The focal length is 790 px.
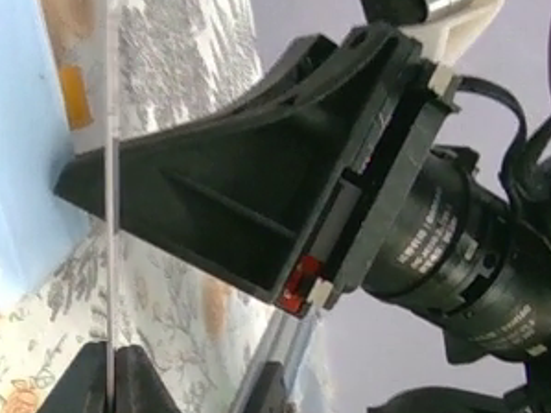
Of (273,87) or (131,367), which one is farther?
(273,87)

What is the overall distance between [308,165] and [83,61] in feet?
0.370

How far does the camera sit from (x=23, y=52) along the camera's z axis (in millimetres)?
240

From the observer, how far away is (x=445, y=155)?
0.309 metres

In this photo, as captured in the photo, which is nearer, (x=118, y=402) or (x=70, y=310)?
(x=118, y=402)

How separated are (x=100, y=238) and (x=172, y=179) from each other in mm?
70

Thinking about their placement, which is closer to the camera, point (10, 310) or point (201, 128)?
point (10, 310)

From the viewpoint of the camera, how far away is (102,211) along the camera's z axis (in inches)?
10.33

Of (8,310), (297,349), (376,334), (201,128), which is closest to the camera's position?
(8,310)

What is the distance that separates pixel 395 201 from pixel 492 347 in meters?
0.094

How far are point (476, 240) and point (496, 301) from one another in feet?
0.088

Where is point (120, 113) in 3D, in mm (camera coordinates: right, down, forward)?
(-70, -42, 355)

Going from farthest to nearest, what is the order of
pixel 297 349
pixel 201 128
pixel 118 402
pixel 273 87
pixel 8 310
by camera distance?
pixel 297 349 → pixel 273 87 → pixel 201 128 → pixel 8 310 → pixel 118 402

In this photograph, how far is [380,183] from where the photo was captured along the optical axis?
0.267m

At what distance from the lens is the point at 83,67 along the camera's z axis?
32.0cm

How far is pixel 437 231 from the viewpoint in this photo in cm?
29.5

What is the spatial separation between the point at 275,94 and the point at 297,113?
4.6cm

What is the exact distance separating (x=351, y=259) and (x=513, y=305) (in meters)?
0.082

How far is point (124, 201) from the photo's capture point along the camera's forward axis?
26.1cm

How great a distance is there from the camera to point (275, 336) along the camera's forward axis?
0.594 meters

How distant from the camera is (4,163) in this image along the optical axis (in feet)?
0.747

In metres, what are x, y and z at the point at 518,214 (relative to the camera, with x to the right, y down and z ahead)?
(0.088, 0.004, 0.315)

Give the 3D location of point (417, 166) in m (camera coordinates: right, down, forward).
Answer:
(0.045, -0.013, 0.274)
